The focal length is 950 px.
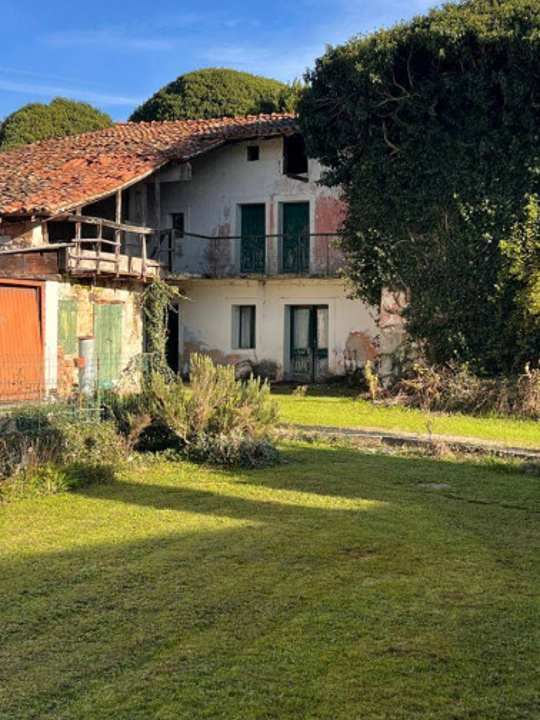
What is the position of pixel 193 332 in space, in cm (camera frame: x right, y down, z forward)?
(-213, -80, 2642)

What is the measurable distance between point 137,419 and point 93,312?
1011cm

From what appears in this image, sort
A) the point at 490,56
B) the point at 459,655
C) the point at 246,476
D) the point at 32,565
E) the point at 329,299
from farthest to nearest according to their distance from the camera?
the point at 329,299
the point at 490,56
the point at 246,476
the point at 32,565
the point at 459,655

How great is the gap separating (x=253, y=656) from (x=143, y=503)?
15.2 ft

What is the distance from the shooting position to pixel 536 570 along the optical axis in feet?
23.6

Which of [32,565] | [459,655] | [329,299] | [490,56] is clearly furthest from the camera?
[329,299]

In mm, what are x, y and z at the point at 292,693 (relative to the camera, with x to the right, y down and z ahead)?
(110, 1629, 4839)

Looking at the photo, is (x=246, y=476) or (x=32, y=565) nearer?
(x=32, y=565)

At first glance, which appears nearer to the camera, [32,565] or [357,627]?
[357,627]

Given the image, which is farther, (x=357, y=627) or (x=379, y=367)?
(x=379, y=367)

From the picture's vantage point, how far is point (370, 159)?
2200 cm

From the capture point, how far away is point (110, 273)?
2153 cm

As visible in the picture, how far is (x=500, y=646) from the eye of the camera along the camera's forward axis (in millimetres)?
5485

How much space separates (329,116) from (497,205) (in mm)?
4961

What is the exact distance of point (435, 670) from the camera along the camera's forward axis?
513 centimetres

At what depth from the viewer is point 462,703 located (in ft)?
15.4

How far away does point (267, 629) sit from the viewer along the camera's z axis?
230 inches

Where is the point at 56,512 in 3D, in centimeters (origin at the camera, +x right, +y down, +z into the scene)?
(-206, 145, 936)

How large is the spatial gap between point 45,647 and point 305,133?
19021 millimetres

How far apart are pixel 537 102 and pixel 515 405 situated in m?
6.50

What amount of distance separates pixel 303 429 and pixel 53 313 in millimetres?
6711

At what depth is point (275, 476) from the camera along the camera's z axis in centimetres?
1133

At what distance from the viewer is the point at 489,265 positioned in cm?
2020
